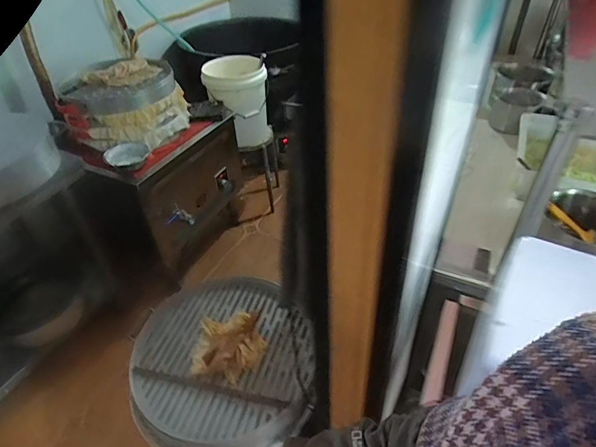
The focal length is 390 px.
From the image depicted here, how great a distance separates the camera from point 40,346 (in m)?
1.540

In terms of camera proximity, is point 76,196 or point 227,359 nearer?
point 227,359

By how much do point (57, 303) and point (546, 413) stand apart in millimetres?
1759

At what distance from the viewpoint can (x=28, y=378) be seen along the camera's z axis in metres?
1.503

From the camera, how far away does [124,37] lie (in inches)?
84.43

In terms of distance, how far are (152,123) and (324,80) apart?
1401 millimetres

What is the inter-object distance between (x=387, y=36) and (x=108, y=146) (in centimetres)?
151.3

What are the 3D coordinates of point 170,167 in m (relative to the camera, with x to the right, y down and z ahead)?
(-0.552, -0.244, 1.711)

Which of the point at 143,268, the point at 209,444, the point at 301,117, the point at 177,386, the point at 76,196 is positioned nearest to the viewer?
the point at 301,117

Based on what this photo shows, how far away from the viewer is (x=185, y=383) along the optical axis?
35.99 inches

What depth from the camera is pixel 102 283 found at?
65.12 inches

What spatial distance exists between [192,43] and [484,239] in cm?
185.5

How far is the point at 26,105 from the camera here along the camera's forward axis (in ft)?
5.826

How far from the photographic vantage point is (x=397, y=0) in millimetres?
244

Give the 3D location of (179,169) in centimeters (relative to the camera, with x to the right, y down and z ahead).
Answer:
(-52.8, -23.8, 175.7)

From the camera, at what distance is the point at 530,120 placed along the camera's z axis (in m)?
1.246

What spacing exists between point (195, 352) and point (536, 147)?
1.129 meters

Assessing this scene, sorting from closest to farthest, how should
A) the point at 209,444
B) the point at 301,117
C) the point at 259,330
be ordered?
the point at 301,117 < the point at 209,444 < the point at 259,330

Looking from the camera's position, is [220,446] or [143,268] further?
[143,268]

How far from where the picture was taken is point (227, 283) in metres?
1.102

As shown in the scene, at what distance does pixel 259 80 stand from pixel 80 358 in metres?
1.507

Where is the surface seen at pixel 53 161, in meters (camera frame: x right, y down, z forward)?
(-0.799, -0.202, 1.292)
